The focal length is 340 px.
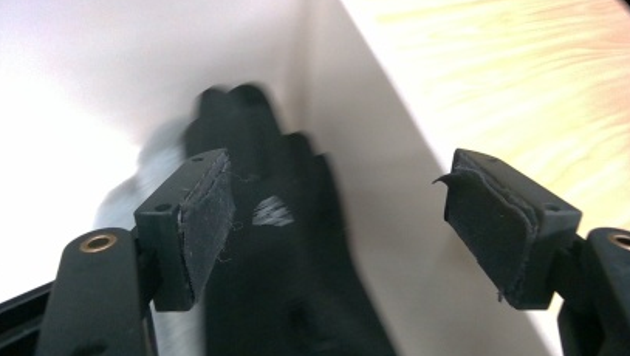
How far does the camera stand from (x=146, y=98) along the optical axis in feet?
0.664

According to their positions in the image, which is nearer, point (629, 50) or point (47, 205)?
point (47, 205)

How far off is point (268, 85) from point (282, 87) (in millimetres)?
10

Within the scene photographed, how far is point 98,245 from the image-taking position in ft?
0.233

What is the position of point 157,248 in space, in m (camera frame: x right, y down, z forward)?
(-0.034, 0.015, 0.073)

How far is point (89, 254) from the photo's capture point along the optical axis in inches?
2.59

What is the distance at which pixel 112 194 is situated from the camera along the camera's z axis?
22.5cm

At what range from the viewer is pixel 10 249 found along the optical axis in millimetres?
200

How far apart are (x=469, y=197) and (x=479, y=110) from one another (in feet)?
0.946

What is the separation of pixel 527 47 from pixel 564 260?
0.433 meters

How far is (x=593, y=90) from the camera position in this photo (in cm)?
40.2

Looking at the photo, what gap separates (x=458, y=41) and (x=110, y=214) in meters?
0.382

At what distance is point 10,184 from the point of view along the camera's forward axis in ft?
0.692

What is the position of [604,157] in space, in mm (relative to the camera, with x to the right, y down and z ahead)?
(315, -23, 358)

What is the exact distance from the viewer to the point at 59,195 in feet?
0.709

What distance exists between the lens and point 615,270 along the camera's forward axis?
5.9 centimetres

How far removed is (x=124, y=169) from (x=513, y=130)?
0.355 metres

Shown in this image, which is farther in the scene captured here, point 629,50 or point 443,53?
point 629,50

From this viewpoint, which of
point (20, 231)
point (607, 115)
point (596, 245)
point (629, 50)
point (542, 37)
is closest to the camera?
point (596, 245)

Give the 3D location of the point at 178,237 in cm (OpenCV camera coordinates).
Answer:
(-2.9, 1.3, 7.2)

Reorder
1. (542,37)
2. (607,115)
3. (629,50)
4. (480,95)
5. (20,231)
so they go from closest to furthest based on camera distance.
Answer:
(20,231) → (480,95) → (607,115) → (542,37) → (629,50)

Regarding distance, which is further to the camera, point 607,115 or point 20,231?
point 607,115

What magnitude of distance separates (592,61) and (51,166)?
0.586 meters
